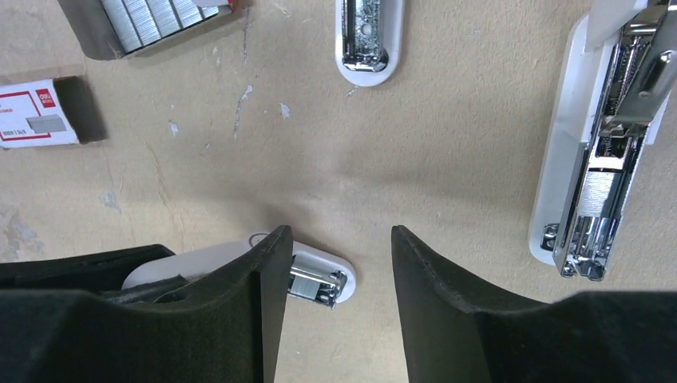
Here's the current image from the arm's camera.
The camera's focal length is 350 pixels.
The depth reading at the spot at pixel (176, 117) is eight inches.
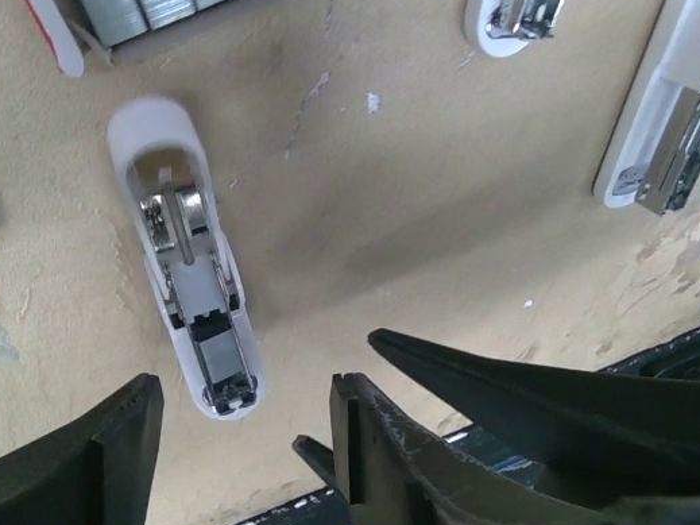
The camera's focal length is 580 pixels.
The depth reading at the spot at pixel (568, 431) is six inches.
